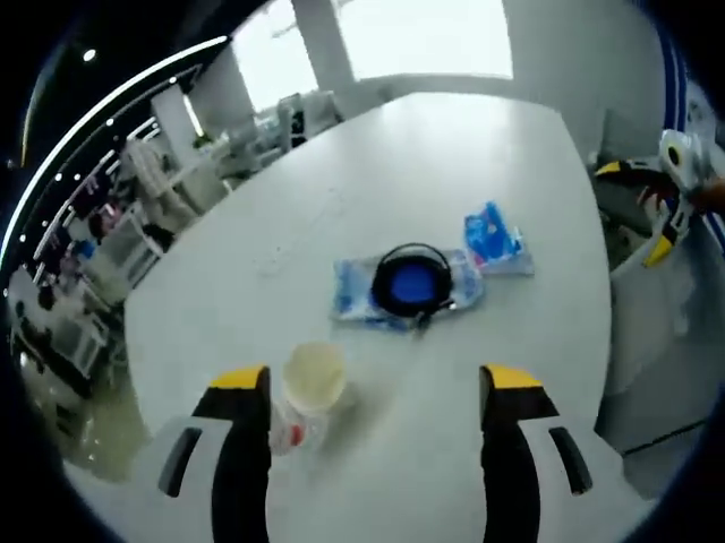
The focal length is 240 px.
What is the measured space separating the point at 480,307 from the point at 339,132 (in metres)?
1.049

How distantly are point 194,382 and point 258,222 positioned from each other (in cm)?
43.3

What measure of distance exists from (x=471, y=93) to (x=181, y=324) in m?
2.576

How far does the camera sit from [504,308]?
0.292 meters

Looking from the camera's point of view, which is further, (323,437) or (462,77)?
(462,77)

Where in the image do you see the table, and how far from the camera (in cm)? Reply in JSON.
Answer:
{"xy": [476, 136], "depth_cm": 70.8}

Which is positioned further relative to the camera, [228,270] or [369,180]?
[369,180]

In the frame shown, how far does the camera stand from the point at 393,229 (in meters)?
0.448

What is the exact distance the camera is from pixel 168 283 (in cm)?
51.0

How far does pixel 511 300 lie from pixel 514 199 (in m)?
0.265

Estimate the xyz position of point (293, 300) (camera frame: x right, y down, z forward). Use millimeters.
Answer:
(-129, 53, 380)

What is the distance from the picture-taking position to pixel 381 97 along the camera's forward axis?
222.8 cm

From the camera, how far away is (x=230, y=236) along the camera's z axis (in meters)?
0.575

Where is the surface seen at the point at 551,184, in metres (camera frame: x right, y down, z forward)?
(0.448, -0.209, 0.451)

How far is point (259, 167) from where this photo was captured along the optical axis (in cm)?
192.5

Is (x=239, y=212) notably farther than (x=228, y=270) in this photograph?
Yes

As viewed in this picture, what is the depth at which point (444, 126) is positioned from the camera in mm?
831

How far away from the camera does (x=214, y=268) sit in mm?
494
